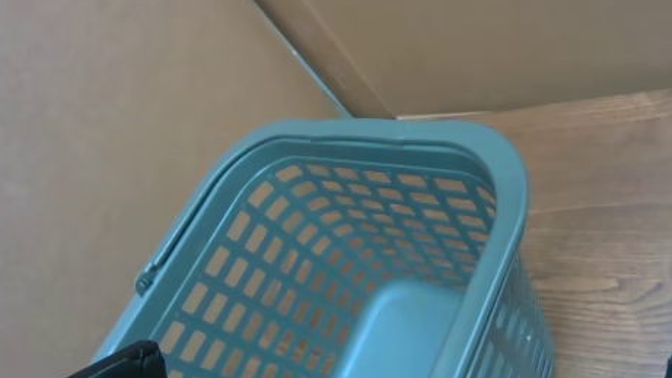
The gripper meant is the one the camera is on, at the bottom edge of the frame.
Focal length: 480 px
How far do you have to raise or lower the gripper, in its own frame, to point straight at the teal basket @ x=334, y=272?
The gripper should go 23.1 cm down.
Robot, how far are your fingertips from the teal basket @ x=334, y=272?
The gap is 43.9 cm.
